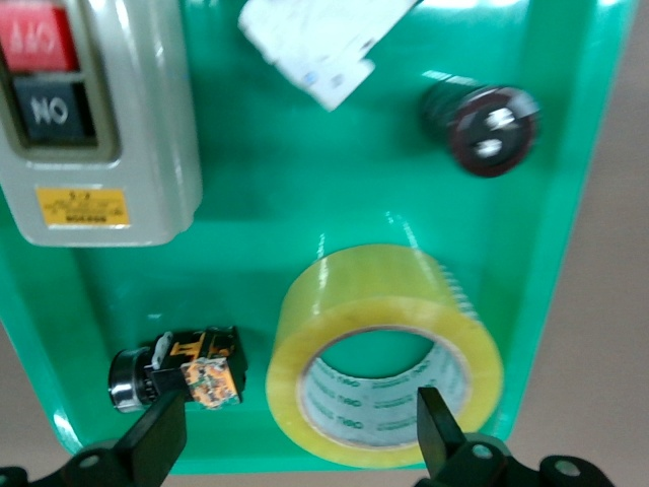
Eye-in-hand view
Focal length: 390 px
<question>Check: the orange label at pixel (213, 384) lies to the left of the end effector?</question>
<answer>yes</answer>
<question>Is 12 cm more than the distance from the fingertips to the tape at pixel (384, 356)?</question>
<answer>yes</answer>
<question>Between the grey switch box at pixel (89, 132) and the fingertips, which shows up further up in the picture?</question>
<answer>the grey switch box at pixel (89, 132)</answer>
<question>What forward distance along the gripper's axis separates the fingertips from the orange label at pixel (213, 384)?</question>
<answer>0.039 m</answer>
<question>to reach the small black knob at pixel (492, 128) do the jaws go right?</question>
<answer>yes</answer>
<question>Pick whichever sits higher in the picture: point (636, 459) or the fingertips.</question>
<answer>the fingertips</answer>
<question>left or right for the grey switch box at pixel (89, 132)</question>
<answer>left</answer>
